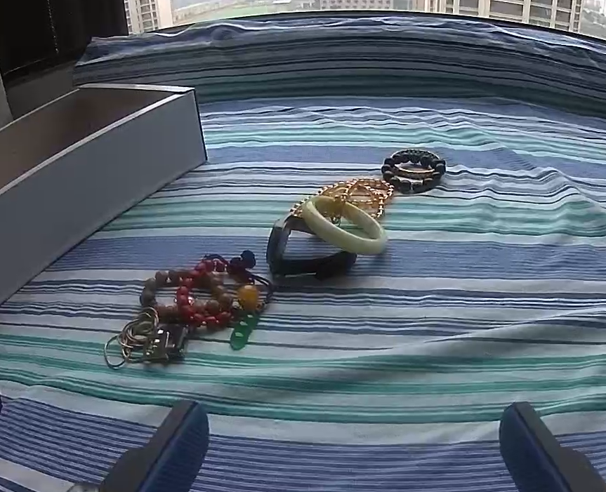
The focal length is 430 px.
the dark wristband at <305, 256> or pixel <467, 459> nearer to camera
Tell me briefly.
Pixel <467, 459> is closest.
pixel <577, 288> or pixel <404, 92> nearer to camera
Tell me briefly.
Pixel <577, 288> is closest.
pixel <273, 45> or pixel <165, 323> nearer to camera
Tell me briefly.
Pixel <165, 323> is closest.
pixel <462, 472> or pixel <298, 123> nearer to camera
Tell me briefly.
Pixel <462, 472> is closest.
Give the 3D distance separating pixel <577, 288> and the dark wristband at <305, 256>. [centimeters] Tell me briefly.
approx 23.7 centimetres
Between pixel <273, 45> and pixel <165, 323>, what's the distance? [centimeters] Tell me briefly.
Around 57.6 centimetres, point to point.
